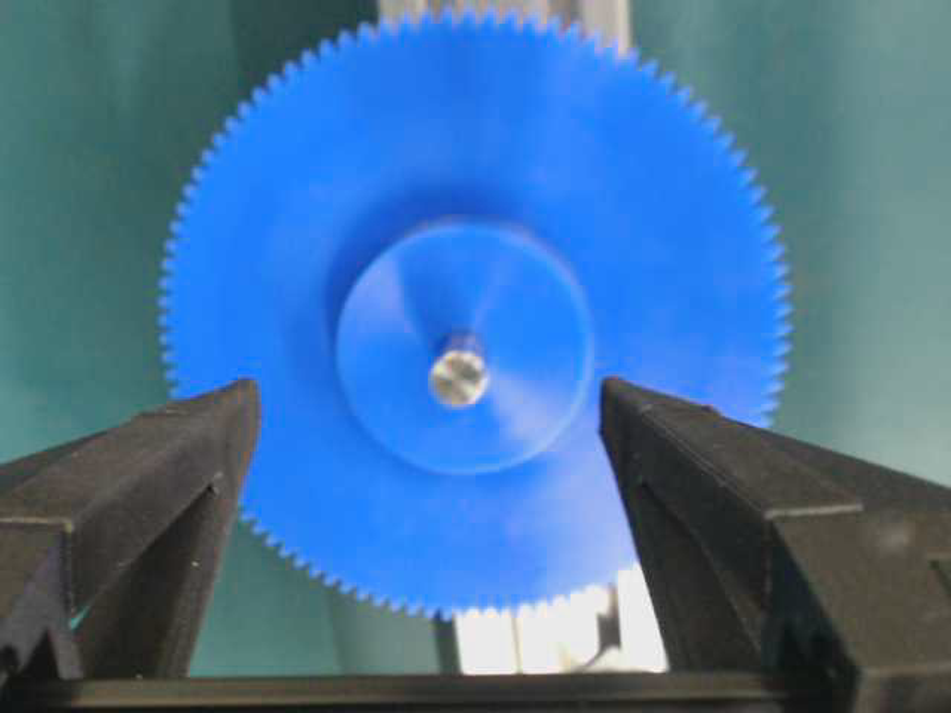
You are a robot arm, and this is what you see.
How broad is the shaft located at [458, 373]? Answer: 1.2 centimetres
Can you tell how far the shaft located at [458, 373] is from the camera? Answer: 19.9 centimetres
